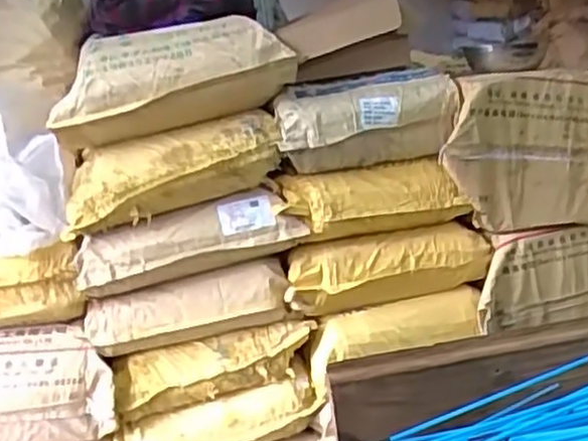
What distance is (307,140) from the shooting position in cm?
130.1

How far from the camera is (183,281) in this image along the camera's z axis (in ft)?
4.527

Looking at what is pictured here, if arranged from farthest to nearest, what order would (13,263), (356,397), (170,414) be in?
(170,414) > (13,263) > (356,397)

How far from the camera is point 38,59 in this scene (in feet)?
4.763

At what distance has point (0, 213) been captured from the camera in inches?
50.84

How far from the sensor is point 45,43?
1.447 m

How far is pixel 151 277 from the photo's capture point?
1351 mm

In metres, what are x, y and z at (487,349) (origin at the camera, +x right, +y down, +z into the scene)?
(0.127, 0.085, 0.449)

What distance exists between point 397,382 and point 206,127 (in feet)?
3.148

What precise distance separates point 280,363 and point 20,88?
2.498 feet

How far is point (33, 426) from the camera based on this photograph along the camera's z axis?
1347 millimetres

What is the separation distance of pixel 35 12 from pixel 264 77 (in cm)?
53.4

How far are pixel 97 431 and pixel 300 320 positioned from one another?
1.438 ft

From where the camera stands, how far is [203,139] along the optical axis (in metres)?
1.317

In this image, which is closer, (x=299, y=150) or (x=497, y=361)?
(x=497, y=361)

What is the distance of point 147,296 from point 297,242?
30.5cm

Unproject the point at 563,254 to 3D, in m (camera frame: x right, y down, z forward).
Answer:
(0.567, 0.071, 1.428)

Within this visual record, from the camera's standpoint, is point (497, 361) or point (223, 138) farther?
point (223, 138)

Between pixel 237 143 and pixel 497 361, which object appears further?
pixel 237 143

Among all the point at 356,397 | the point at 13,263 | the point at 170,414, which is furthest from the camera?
the point at 170,414

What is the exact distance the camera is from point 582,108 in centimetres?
137.6

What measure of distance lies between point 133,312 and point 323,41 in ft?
2.088

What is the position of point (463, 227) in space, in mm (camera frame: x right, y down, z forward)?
(355, 14, 1435)
